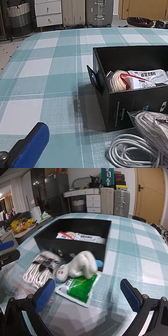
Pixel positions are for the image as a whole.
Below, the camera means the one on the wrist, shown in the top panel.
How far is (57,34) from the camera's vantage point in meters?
0.521

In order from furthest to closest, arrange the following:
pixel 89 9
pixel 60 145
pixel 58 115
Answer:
pixel 89 9 > pixel 58 115 > pixel 60 145

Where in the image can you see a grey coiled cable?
(142, 156)

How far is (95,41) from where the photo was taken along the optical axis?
1.499ft

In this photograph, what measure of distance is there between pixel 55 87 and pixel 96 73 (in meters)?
0.094

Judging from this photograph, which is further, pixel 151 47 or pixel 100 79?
pixel 151 47

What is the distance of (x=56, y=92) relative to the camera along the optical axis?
273 mm

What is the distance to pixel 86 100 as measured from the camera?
0.833 ft

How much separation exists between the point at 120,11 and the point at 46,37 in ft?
6.762

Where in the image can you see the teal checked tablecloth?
[53, 74]

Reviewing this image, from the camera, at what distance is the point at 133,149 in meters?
0.164

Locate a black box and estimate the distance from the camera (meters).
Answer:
(163,106), 0.181 meters

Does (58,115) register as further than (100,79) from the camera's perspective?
Yes

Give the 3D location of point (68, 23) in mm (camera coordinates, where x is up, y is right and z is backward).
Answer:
(773, -219, -1823)

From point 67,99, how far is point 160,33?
48.9cm

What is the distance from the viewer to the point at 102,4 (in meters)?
1.641

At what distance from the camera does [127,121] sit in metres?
0.191

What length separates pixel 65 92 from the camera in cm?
27.3

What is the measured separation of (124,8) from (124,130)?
2391 millimetres

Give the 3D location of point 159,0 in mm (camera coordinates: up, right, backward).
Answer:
(1427, 1217, -2000)
